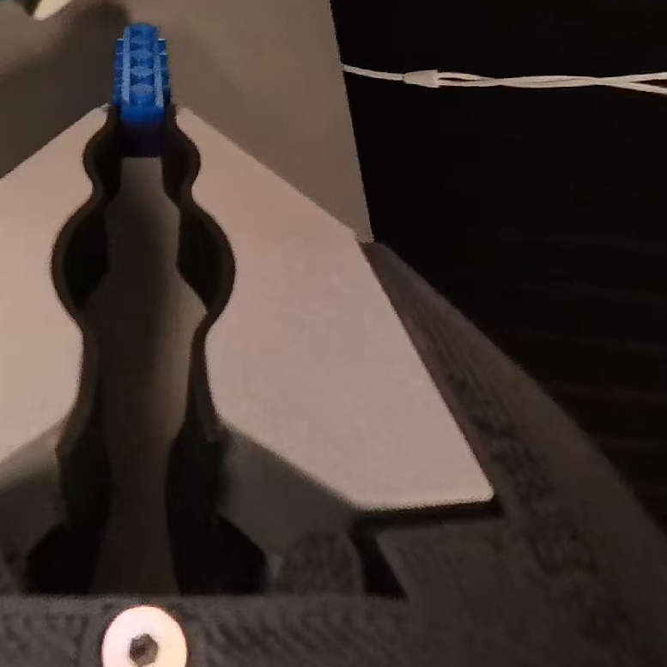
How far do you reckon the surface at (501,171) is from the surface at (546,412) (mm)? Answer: 166
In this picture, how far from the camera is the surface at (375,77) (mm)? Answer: 246
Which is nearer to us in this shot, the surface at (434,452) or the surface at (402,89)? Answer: surface at (434,452)
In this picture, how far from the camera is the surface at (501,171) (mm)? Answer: 235
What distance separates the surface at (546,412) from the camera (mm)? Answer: 84
